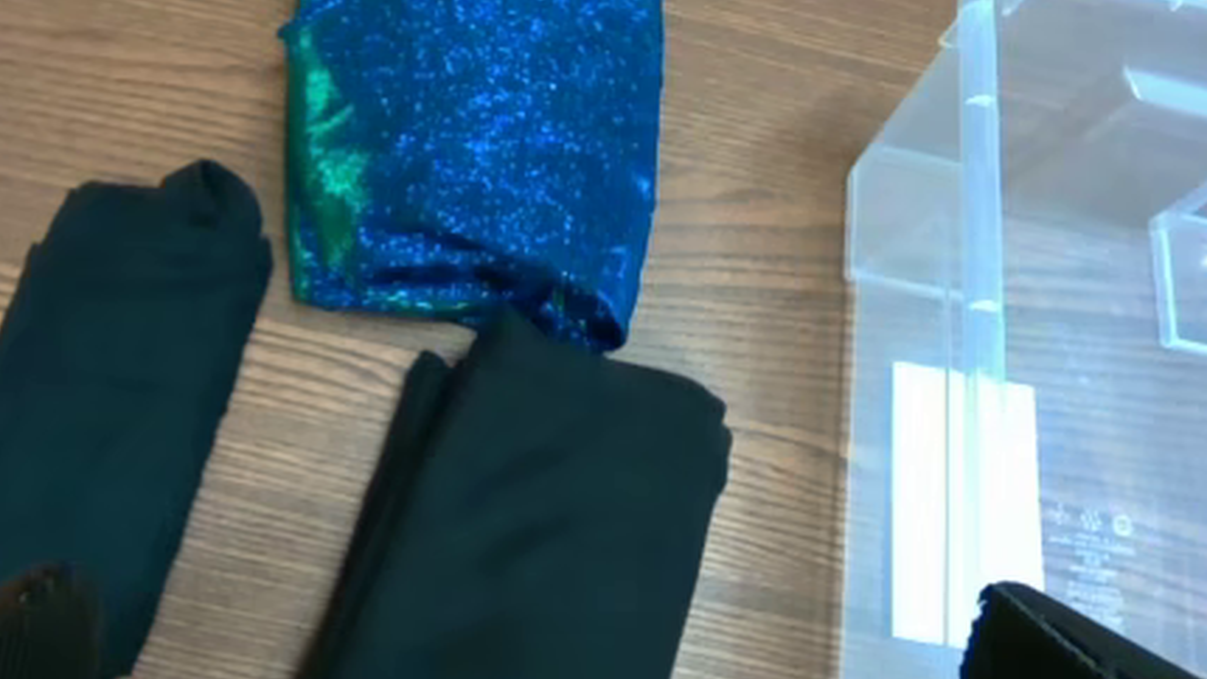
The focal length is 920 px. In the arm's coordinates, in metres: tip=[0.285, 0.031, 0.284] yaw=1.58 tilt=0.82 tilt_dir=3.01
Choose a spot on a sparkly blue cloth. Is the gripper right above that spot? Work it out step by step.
Sparkly blue cloth: pixel (472, 37)
Where the gripper would land: (415, 623)
Gap right in the picture ≈ 0.011 m
Gap up in the picture ≈ 0.229 m
Picture right, in the arm's axes = (cos(yaw), sin(yaw)) = (cos(1.58), sin(1.58)) = (-0.009, 1.000)
Picture up, in the arm's axes = (-sin(yaw), cos(yaw)) = (-1.000, -0.009)
Move = gap right × picture right + gap up × picture up = 0.011 × (-0.009, 1.000) + 0.229 × (-1.000, -0.009) = (-0.229, 0.009) m
New position = tip + move = (0.285, 0.031) + (-0.229, 0.009) = (0.056, 0.040) m
Length of the move = √((-0.229)² + 0.009²) = 0.229 m
Lined up (within 0.02 m)? 0.229 ≥ 0.02, so no
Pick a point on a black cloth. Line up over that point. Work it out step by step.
Black cloth: pixel (484, 671)
Where the gripper would land: (415, 623)
Gap right in the picture ≈ 0.025 m
Gap up in the picture ≈ -0.016 m
Picture right, in the arm's axes = (cos(yaw), sin(yaw)) = (cos(1.58), sin(1.58)) = (-0.009, 1.000)
Picture up, in the arm's axes = (-sin(yaw), cos(yaw)) = (-1.000, -0.009)
Move = gap right × picture right + gap up × picture up = 0.025 × (-0.009, 1.000) + (-0.016) × (-1.000, -0.009) = (0.016, 0.025) m
New position = tip + move = (0.285, 0.031) + (0.016, 0.025) = (0.301, 0.056) m
Length of the move = √(0.016² + 0.025²) = 0.030 m
Lined up to begin with (within 0.02 m)? 0.030 ≥ 0.02, so no
